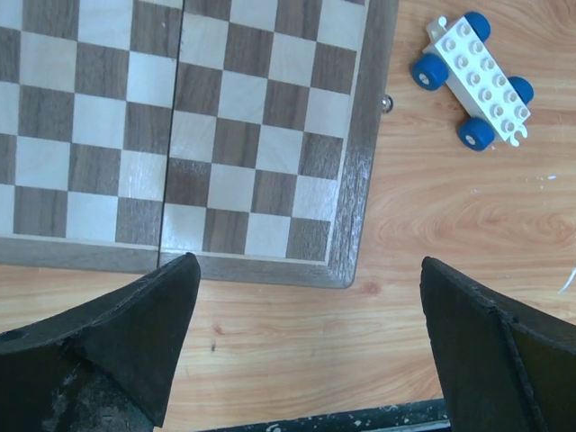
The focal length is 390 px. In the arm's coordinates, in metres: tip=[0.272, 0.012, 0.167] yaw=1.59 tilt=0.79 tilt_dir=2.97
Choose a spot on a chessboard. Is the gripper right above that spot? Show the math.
Chessboard: at (162, 121)
Where the gripper would land: (271, 222)
Gap right in the image ≈ -0.073 m
Gap up in the image ≈ 0.066 m
Image right, in the arm's axes = (cos(yaw), sin(yaw)) = (cos(1.59), sin(1.59)) = (-0.019, 1.000)
Image up, in the arm's axes = (-sin(yaw), cos(yaw)) = (-1.000, -0.019)
Move = gap right × image right + gap up × image up = -0.073 × (-0.019, 1.000) + 0.066 × (-1.000, -0.019) = (-0.065, -0.074) m
Goal = tip + move = (0.272, 0.012) + (-0.065, -0.074) = (0.207, -0.062) m
Length of the move = √((-0.065)² + (-0.074)²) = 0.098 m
Lined up (within 0.02 m)? 0.098 ≥ 0.02, so no
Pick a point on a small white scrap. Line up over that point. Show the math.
Small white scrap: at (572, 274)
Where the gripper would land: (271, 222)
Gap right in the image ≈ 0.301 m
Gap up in the image ≈ -0.060 m
Image right, in the arm's axes = (cos(yaw), sin(yaw)) = (cos(1.59), sin(1.59)) = (-0.019, 1.000)
Image up, in the arm's axes = (-sin(yaw), cos(yaw)) = (-1.000, -0.019)
Move = gap right × image right + gap up × image up = 0.301 × (-0.019, 1.000) + (-0.060) × (-1.000, -0.019) = (0.054, 0.302) m
Goal = tip + move = (0.272, 0.012) + (0.054, 0.302) = (0.326, 0.314) m
Length of the move = √(0.054² + 0.302²) = 0.307 m
Lined up before moving (within 0.02 m)? 0.307 ≥ 0.02, so no
